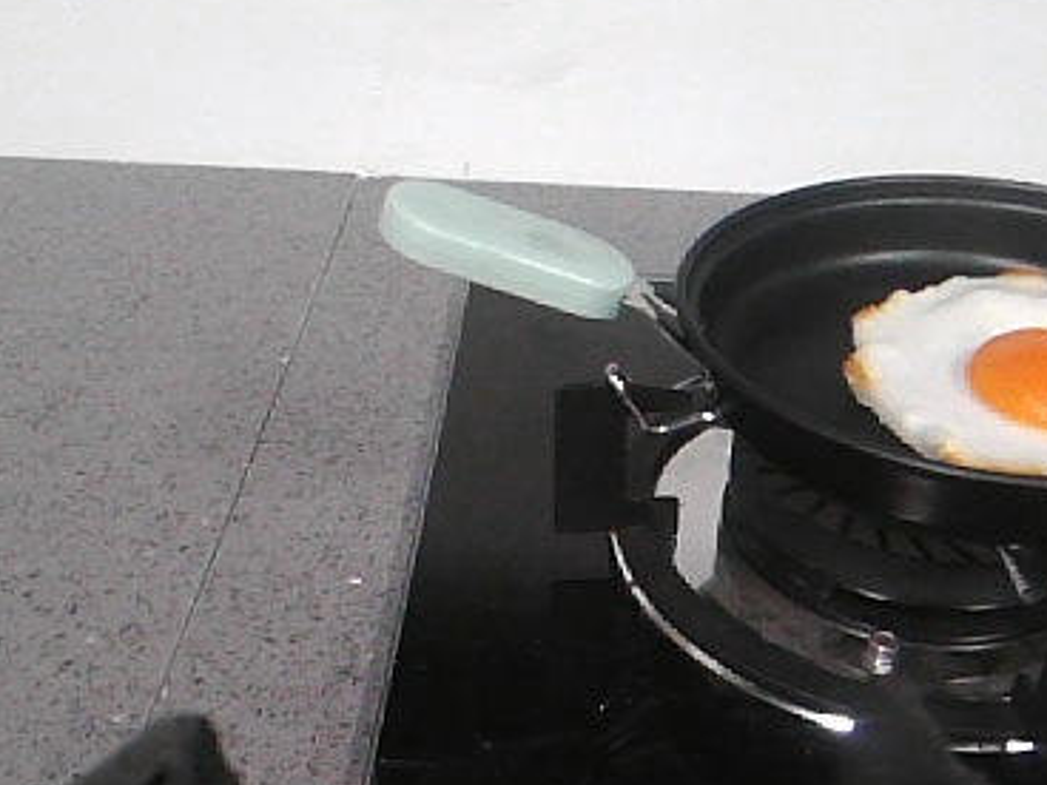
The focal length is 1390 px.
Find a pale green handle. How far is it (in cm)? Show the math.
Position in the image: (507, 251)
Opposite edges: (381, 206), (640, 293)
Span in the image = sqrt((640 - 381)^2 + (293 - 206)^2) = 273 px
True span ≈ 6.8 cm
Distance from the camera = focal length * true span / span in the image = 1390 * 6.8 / 273 = 34.6 cm
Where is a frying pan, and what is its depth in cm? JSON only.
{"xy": [1005, 345], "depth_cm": 36.9}
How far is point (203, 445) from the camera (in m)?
0.463
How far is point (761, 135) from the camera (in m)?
0.632
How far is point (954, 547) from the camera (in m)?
0.361
